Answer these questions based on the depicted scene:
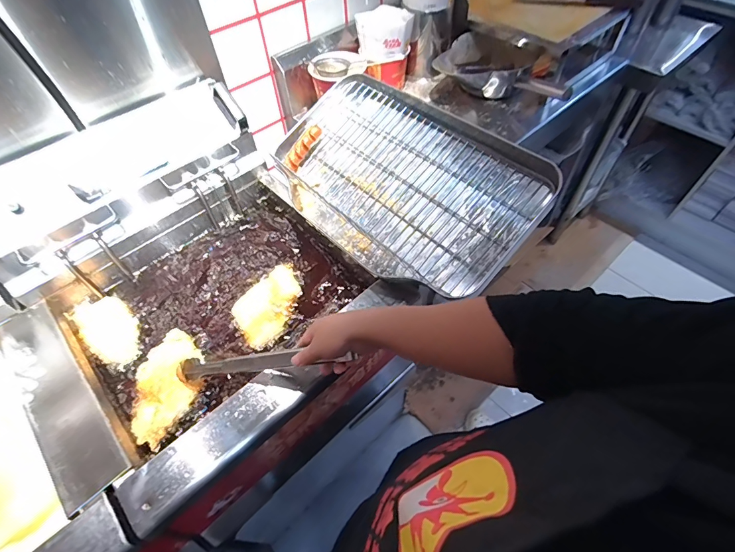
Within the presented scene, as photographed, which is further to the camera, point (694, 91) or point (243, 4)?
point (694, 91)

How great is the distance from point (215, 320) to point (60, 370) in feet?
0.761

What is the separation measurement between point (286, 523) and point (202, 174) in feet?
2.844

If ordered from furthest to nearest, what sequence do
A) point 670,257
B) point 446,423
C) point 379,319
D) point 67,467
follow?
point 670,257
point 446,423
point 67,467
point 379,319

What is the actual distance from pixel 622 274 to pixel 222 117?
1.561 meters

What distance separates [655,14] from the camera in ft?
3.742

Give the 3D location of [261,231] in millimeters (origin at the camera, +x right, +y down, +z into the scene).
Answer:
(-223, -94, 822)

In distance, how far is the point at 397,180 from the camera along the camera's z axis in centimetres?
73.8

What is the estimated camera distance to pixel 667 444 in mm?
191

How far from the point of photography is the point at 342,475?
1.105 m

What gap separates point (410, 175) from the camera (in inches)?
28.90

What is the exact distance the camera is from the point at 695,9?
114.2 cm

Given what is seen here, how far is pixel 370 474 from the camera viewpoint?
45.46 inches

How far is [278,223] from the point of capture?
83.1 centimetres

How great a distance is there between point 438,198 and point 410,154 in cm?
11.7

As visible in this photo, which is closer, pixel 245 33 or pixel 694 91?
pixel 245 33

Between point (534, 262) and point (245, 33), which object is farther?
point (534, 262)

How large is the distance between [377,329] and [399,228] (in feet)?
1.056

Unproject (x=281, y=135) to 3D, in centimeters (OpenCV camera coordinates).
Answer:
(-22.6, -37.1, 103.7)

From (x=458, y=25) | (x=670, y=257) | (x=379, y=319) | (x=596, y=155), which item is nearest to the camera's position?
(x=379, y=319)

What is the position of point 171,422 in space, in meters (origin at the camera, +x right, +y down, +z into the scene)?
(-0.299, 0.225, 0.598)

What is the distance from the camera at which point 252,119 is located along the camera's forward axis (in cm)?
100.1

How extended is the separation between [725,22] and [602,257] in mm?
830
